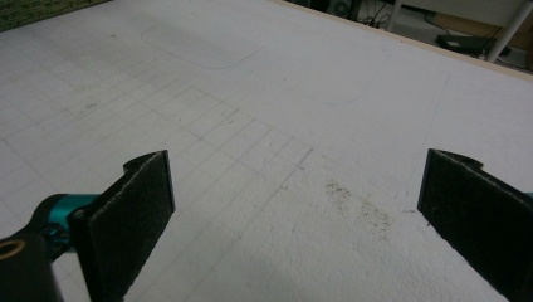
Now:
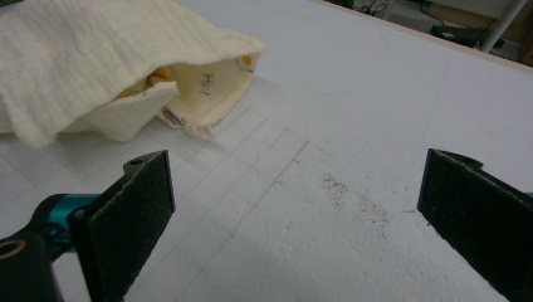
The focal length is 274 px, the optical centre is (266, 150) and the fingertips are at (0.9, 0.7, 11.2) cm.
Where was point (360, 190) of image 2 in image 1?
[362, 195]
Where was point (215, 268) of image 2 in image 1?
[224, 268]
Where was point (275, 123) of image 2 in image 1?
[281, 132]
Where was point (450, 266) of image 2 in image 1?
[450, 267]
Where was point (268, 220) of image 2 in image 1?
[274, 223]
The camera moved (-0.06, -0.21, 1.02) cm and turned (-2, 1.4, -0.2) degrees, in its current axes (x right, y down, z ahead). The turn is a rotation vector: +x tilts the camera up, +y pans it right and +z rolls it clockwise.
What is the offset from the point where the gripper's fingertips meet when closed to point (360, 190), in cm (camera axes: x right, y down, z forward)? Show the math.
Match in image 1: (362, 195)
Lens distortion: small
Without the rotation = (362, 195) rotated by (2, -1.4, 0.2) degrees = (354, 185)
Disparity in x = 354 − 360 = -6 px, too small to triangulate
Depth by eye ≈ 18.6 cm
Right of the camera = (x − centre x) × depth ÷ focal length = (360 − 266) × 18.6 ÷ 274 = 6.4 cm
Down from the camera = (y − centre y) × depth ÷ focal length = (190 − 150) × 18.6 ÷ 274 = 2.7 cm
Offset = (right, down, depth) − fingertips = (6.4, 2.7, 18.6) − (0.9, 0.7, 11.2) = (5.5, 2.0, 7.4) cm
Would closing now pinch that exact spot? no
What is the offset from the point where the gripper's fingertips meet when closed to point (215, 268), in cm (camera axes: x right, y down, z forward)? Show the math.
Match in image 1: (224, 268)
Lens distortion: small
Without the rotation = (224, 268) rotated by (2, -1.4, 0.2) degrees = (217, 257)
Disparity in y = 257 − 268 = -11 px
Pixels from centre = 257 − 150 = 107 px
Depth = (focal length × move down − pixels from centre × move ahead) ÷ disparity = (274 × (-0.21) − 107 × 1.02) ÷ (-11) = (-57.54 − 109.14) ÷ (-11) = -166.68 ÷ (-11) = 15.2 cm
Right of the camera = (x − centre x) × depth ÷ focal length = (215 − 266) × 15.2 ÷ 274 = -2.8 cm
Down from the camera = (y − centre y) × depth ÷ focal length = (268 − 150) × 15.2 ÷ 274 = 6.5 cm
Offset = (right, down, depth) − fingertips = (-2.8, 6.5, 15.2) − (0.9, 0.7, 11.2) = (-3.7, 5.8, 4.0) cm
Would closing now pinch that exact spot? no
